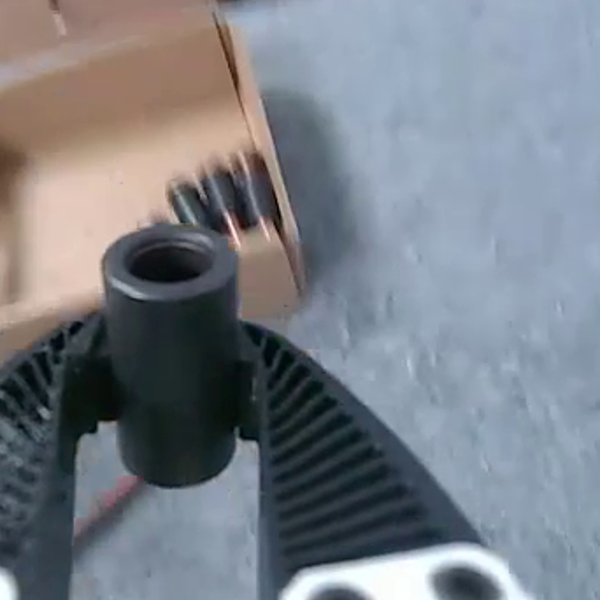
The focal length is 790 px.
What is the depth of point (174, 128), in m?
0.519
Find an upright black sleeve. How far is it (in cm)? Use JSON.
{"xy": [172, 314], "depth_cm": 11.0}
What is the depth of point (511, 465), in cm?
33.5
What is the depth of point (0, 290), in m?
0.481
